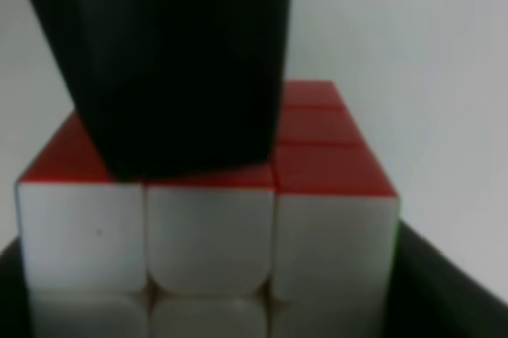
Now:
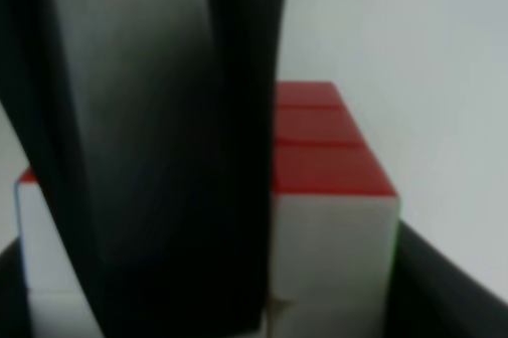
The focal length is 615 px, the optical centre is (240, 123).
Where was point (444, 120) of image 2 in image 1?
[433, 31]
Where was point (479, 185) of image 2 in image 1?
[462, 99]
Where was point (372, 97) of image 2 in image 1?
[362, 3]
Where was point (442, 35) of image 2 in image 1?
out of view
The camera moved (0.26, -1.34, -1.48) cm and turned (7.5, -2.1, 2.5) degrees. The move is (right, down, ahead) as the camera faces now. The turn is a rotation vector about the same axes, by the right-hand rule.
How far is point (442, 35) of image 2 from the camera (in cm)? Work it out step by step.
Same point in image 1: out of view, so can't triangulate
Depth by eye ~ 56.5 cm
